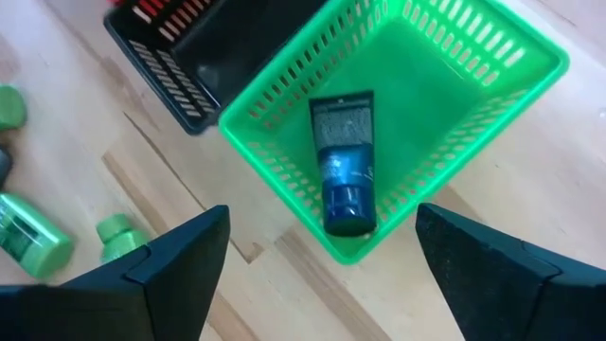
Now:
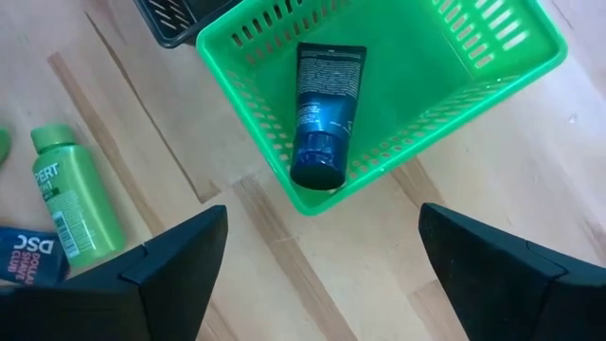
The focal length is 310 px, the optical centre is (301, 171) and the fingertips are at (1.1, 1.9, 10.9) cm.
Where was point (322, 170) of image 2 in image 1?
[353, 221]
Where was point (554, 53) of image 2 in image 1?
[556, 64]
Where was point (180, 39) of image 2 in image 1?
[205, 124]
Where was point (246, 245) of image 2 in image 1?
[297, 297]
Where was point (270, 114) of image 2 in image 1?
[296, 170]
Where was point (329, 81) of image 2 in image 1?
[344, 132]
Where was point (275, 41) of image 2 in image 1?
[287, 104]
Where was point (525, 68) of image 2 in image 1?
[532, 81]
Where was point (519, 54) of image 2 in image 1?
[522, 69]
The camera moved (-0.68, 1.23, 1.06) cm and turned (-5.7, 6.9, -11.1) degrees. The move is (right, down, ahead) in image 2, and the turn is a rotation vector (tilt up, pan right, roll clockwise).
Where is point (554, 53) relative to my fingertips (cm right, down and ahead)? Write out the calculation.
Same point in image 1: (556, 64)
Lens distortion: small
Without the rotation = (556, 64) rotated by (5.7, -6.9, 11.1) degrees = (522, 85)
Shift in x = 522 − 554 = -32 px
Pixels from centre = 522 − 301 = 221 px
Depth = (focal length × move right − pixels from centre × move ahead) ÷ shift = (310 × (-0.68) − 221 × 1.06) ÷ (-32) = (-210.8 − 234.26) ÷ (-32) = -445.06 ÷ (-32) = 13.9 cm
Right of the camera ≈ 11.5 cm
Down from the camera ≈ -5.4 cm
From the fingertips = (right, down, depth) − fingertips = (11.5, -5.4, 13.9) − (1.1, 1.9, 10.9) = (10.4, -7.3, 3.0) cm
Between the fingers? no
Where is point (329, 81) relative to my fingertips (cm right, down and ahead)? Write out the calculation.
Same point in image 1: (344, 132)
Lens distortion: small
Without the rotation = (344, 132) rotated by (5.7, -6.9, 11.1) degrees = (317, 106)
Shift in y = 106 − 81 = 25 px
Pixels from centre = 106 − 171 = -65 px
Depth = (focal length × move down − pixels from centre × move ahead) ÷ shift = (310 × 1.23 − (-65) × 1.06) ÷ 25 = (381.3 − (-68.9)) ÷ 25 = 450.2 ÷ 25 = 18.0 cm
Right of the camera = (x − centre x) × depth ÷ focal length = (329 − 301) × 18.0 ÷ 310 = 1.6 cm
Down from the camera = (y − centre y) × depth ÷ focal length = (81 − 171) × 18.0 ÷ 310 = -5.2 cm
From the fingertips = (right, down, depth) − fingertips = (1.6, -5.2, 18.0) − (1.1, 1.9, 10.9) = (0.5, -7.1, 7.1) cm
Between the fingers? no
